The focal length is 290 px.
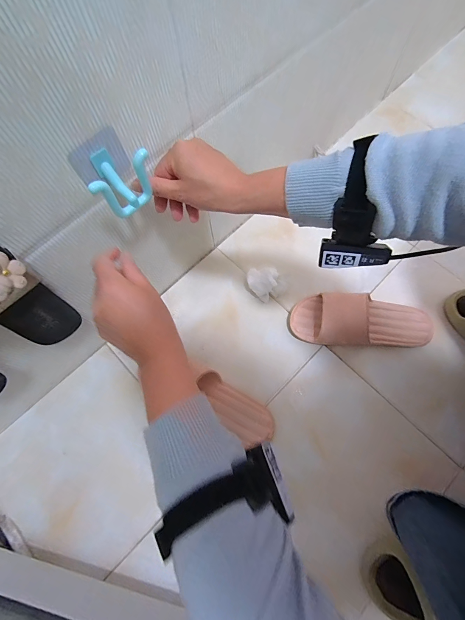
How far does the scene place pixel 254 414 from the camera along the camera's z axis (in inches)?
20.12

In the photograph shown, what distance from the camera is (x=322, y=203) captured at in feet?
0.894

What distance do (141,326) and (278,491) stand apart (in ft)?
0.653

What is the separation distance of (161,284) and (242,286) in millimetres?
168

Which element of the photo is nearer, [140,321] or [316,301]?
[140,321]

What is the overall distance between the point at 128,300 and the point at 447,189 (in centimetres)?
28.8

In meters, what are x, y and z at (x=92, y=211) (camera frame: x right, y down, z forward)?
(-0.163, -0.115, 0.337)

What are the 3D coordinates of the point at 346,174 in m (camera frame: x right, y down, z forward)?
(0.100, -0.120, 0.254)

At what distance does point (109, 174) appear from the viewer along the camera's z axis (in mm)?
309

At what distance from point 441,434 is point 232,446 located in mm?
469

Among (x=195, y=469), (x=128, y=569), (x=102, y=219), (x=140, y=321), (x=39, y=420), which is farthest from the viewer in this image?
(x=39, y=420)

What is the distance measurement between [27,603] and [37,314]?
1.194 feet

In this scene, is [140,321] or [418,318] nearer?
[140,321]

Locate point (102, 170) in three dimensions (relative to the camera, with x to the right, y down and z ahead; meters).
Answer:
(-0.137, -0.147, 0.304)

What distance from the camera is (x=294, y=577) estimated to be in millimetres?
189

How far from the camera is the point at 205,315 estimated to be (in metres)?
0.585

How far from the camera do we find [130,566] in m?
0.456

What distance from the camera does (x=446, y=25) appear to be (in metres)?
1.080

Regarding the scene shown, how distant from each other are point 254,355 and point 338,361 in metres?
0.160

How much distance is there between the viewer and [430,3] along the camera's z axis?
38.93 inches

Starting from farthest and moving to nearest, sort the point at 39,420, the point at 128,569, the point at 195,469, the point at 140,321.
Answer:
the point at 39,420, the point at 128,569, the point at 140,321, the point at 195,469

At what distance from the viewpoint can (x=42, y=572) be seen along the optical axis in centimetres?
40.7

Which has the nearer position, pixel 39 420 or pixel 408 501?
pixel 408 501
